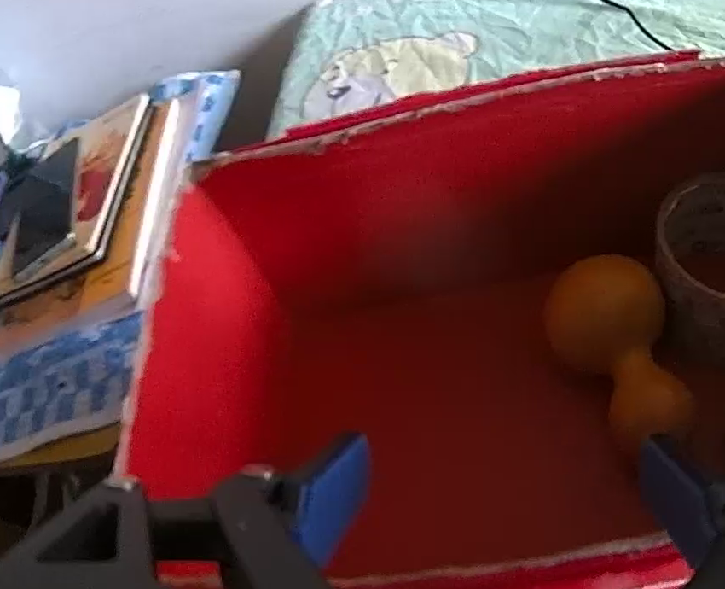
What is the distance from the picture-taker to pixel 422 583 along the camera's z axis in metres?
0.151

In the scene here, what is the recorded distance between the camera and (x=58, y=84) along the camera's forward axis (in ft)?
2.362

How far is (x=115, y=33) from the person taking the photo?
67.2 centimetres

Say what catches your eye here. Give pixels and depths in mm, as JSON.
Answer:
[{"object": "open red cardboard box", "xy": [405, 270], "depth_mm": 340}, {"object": "orange gourd-shaped toy", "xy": [614, 342], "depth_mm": 260}]

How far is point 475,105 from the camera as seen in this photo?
25.3cm

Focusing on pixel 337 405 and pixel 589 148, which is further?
pixel 337 405

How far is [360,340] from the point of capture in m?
0.354

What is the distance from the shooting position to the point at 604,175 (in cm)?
28.0

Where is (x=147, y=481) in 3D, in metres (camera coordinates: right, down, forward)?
(-0.078, 0.064, 0.209)

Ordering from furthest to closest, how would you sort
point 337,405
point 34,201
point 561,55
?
point 34,201, point 561,55, point 337,405

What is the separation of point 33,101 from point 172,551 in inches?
32.19

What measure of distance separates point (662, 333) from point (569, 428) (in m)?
0.065

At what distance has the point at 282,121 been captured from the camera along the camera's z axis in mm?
516

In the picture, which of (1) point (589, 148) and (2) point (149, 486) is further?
(1) point (589, 148)

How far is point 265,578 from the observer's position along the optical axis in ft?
0.236

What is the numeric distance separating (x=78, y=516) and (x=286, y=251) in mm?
246

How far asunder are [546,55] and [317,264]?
27.2 cm

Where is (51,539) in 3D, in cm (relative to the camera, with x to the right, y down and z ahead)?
(-4.7, 3.4, 8.0)
